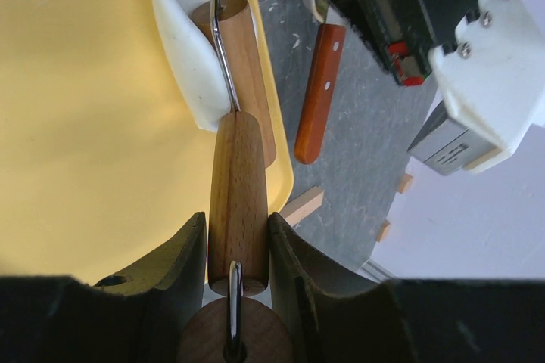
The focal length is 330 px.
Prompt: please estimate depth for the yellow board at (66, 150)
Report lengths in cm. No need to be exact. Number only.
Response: 18

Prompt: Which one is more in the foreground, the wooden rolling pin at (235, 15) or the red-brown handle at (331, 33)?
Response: wooden rolling pin

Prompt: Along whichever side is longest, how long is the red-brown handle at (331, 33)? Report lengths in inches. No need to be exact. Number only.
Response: 4

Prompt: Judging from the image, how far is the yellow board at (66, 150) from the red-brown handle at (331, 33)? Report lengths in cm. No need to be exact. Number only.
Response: 20

